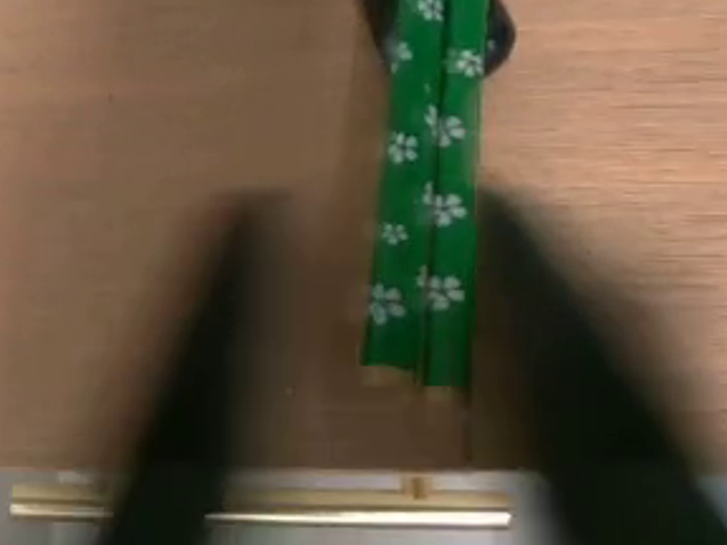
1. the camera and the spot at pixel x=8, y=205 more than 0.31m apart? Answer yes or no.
no
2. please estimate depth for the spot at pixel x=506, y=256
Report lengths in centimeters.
The spot at pixel x=506, y=256 sits 11.8cm from the camera.
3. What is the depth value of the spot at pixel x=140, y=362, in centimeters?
The estimated depth of the spot at pixel x=140, y=362 from the camera is 14.0cm.
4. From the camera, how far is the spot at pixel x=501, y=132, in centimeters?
The spot at pixel x=501, y=132 is at a depth of 14.8cm.
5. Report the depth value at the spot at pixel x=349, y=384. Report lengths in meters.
The distance between the lens and the spot at pixel x=349, y=384 is 0.138m.
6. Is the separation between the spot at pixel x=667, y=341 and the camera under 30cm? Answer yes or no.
yes
